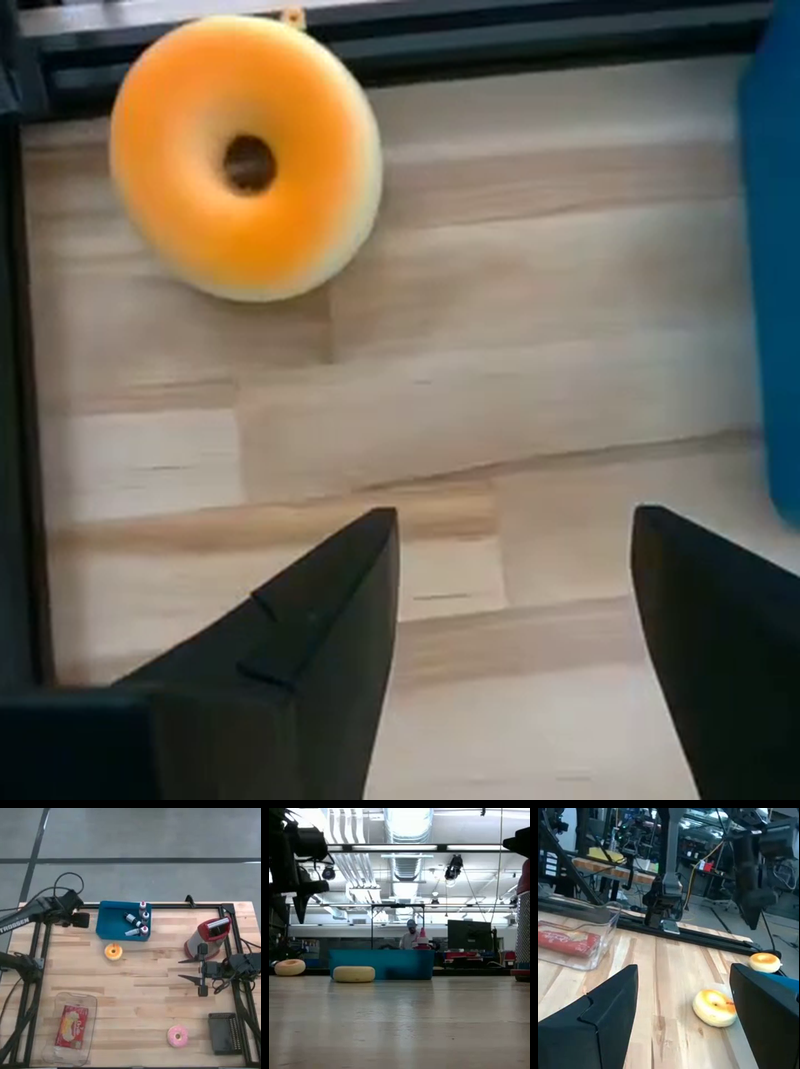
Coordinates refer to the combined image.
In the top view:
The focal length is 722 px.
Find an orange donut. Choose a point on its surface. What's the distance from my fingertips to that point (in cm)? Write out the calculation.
Where the fingertips would meet: at (521, 532), depth ~ 11.0 cm
Orange donut: at (243, 154), depth ~ 21.8 cm
Ahead = object depth - fingertip depth = 21.8 - 11.0 = 10.8 cm
Right of the fingertips ~ -7.5 cm
Down from the fingertips ~ -9.6 cm
Total distance = sqrt(ahead**2 + right**2 + down**2) = sqrt(10.8**2 + (-7.5)**2 + (-9.6)**2) = 16.3 cm
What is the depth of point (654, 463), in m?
0.242
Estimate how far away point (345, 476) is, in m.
0.241
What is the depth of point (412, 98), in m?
0.251
